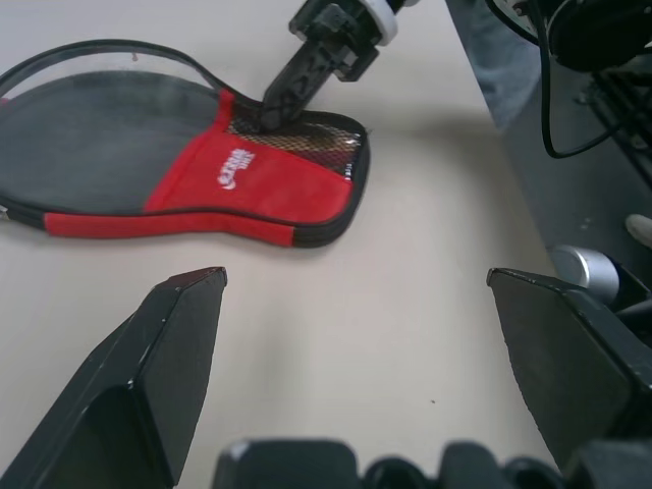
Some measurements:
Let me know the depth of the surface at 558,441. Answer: about 7 cm
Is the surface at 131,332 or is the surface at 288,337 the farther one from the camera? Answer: the surface at 288,337
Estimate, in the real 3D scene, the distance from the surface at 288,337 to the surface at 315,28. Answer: about 18 cm
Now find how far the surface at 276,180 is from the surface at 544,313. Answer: about 19 cm
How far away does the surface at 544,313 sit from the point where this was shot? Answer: about 8 cm
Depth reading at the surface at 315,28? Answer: about 24 cm
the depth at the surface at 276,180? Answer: about 24 cm
